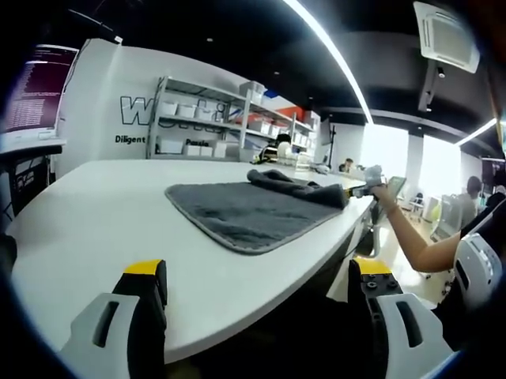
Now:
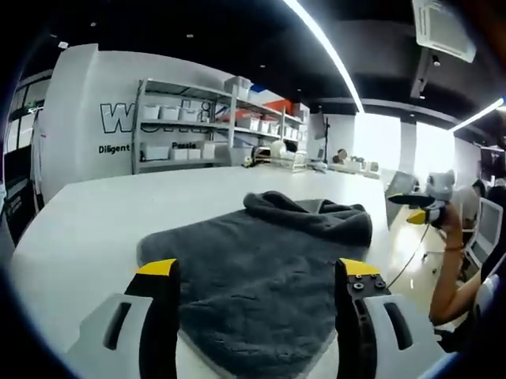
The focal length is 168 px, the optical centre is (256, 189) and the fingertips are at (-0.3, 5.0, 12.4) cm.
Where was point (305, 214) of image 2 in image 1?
[291, 183]
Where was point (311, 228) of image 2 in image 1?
[295, 193]
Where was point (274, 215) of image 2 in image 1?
[268, 183]
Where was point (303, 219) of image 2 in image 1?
[289, 187]
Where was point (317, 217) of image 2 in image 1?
[300, 186]
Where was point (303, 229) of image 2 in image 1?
[290, 193]
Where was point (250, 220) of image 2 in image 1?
[250, 186]
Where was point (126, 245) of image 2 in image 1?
[156, 189]
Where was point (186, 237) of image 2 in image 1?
[202, 188]
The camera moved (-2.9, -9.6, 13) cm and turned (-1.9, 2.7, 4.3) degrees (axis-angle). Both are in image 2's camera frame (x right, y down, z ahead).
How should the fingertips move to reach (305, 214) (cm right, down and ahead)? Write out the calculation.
Same point in image 1: (291, 183)
Lens distortion: small
Corrected for the turn = (291, 183) rotated by (1.9, -2.7, -4.3) degrees = (282, 175)
Shift in y = 175 − 214 = -39 px
Pixels from centre = 175 − 189 = -14 px
Depth = (focal length × move down − pixels from centre × move ahead) ÷ shift = (168 × (-9.6) − (-14) × 13) ÷ (-39) = (-1612.8 − (-182)) ÷ (-39) = -1430.8 ÷ (-39) = 36.7 cm
Right of the camera ≈ 11.1 cm
Down from the camera ≈ 5.8 cm
From the fingertips = (right, down, depth) − fingertips = (11.1, 5.8, 36.7) − (-0.3, 5.0, 12.4) = (11.4, 0.8, 24.3) cm
If I closed now, would that point be between the fingertips? no
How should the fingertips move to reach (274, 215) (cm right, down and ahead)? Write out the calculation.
Same point in image 1: (268, 183)
Lens distortion: small
Corrected for the turn = (268, 183) rotated by (1.9, -2.7, -4.3) degrees = (259, 177)
Shift in y = 177 − 215 = -38 px
Pixels from centre = 177 − 189 = -12 px
Depth = (focal length × move down − pixels from centre × move ahead) ÷ shift = (168 × (-9.6) − (-12) × 13) ÷ (-38) = (-1612.8 − (-156)) ÷ (-38) = -1456.8 ÷ (-38) = 38.3 cm
Right of the camera ≈ 4.1 cm
Down from the camera ≈ 6.2 cm
From the fingertips = (right, down, depth) − fingertips = (4.1, 6.2, 38.3) − (-0.3, 5.0, 12.4) = (4.4, 1.2, 25.9) cm
If I closed now, would that point be between the fingertips? no
